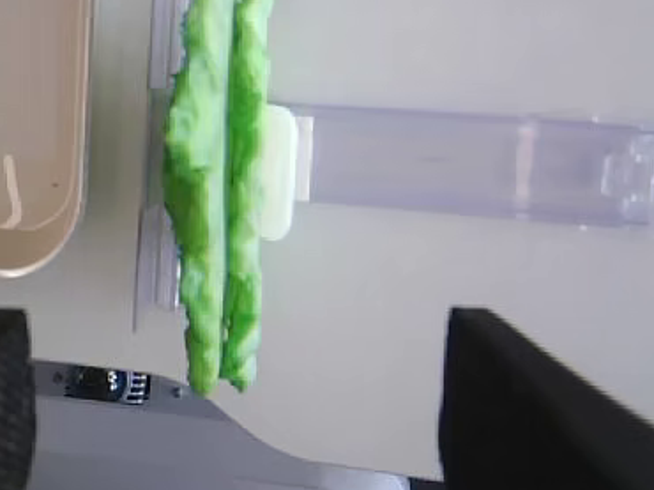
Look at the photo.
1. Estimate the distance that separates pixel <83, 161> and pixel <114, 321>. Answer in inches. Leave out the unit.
2.5
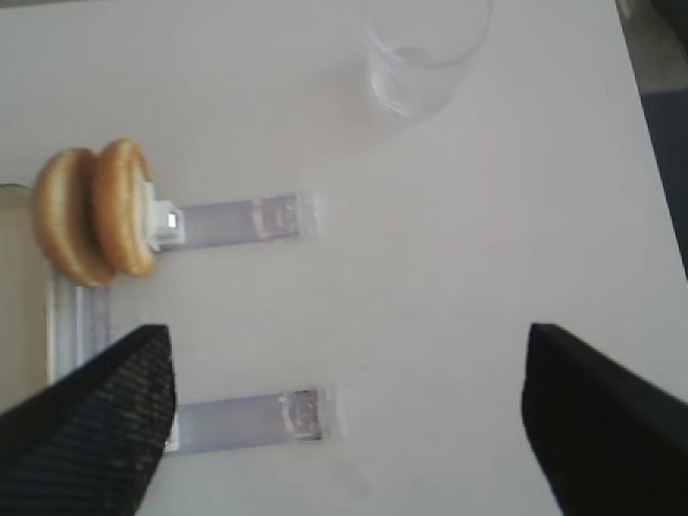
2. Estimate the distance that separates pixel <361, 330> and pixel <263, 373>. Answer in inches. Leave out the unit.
3.1
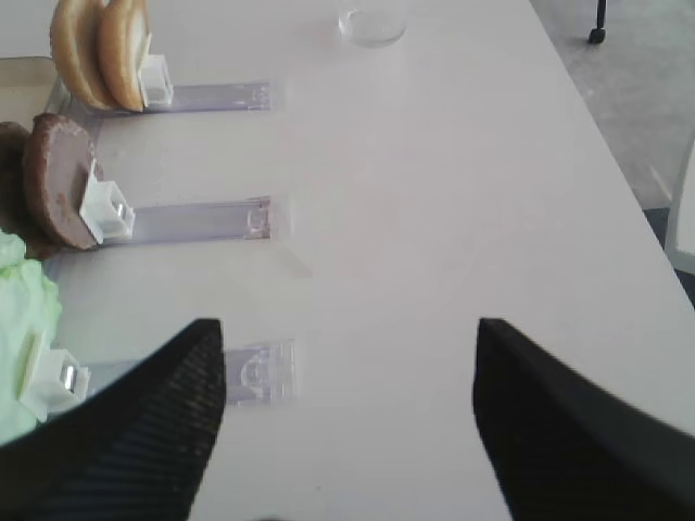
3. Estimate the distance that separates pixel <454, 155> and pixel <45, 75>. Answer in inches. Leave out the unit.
15.2
